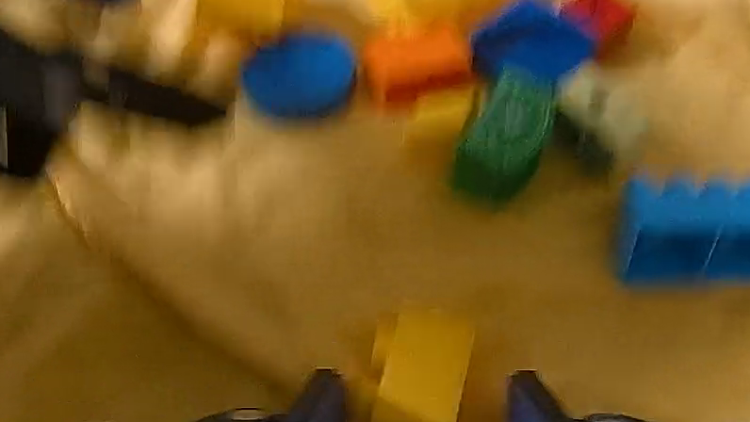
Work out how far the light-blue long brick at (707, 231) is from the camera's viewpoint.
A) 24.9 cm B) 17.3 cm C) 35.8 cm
B
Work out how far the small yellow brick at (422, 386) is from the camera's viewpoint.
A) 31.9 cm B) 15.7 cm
B
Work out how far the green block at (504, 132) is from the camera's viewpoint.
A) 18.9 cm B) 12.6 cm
A
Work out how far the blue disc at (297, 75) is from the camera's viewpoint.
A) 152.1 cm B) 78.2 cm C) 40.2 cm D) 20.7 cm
D
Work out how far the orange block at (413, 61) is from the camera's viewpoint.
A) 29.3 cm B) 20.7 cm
B
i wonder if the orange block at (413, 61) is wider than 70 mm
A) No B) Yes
A
